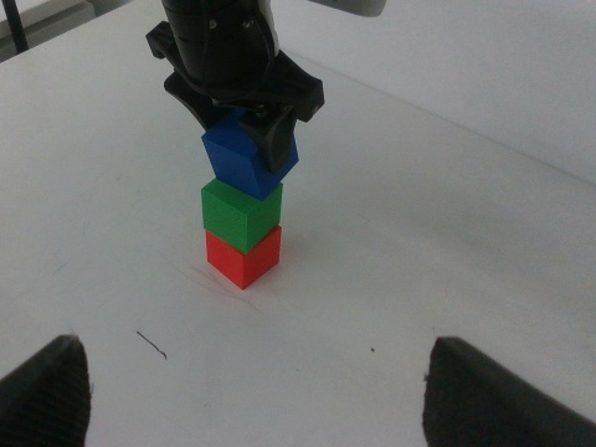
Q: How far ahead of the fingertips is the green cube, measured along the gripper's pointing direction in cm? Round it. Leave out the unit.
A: 33
